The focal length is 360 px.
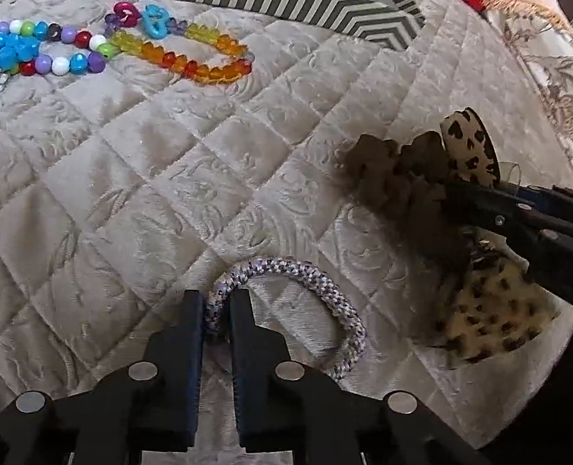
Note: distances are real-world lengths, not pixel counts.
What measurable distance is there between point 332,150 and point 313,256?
61 millimetres

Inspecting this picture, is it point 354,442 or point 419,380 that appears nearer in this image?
point 354,442

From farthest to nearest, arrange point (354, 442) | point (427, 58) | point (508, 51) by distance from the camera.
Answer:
point (508, 51)
point (427, 58)
point (354, 442)

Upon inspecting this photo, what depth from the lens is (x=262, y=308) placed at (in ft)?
0.44

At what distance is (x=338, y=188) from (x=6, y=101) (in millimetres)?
165

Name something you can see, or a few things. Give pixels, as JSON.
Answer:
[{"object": "purple-white braided bracelet", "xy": [312, 282]}]

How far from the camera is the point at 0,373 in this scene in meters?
0.09

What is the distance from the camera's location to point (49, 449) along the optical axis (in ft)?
0.17

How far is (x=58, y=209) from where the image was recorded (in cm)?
11.7

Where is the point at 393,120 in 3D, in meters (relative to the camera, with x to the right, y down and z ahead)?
(0.071, -0.070, 0.218)

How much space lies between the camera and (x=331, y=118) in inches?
7.64

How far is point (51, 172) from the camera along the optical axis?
0.394ft

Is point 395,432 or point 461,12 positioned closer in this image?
point 395,432

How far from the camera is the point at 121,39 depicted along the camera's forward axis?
15.7 centimetres

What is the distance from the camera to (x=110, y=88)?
0.484 ft

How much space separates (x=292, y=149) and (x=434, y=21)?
314 mm

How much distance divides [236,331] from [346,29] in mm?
237

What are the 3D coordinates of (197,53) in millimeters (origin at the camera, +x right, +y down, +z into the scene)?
(-46, -98, 177)
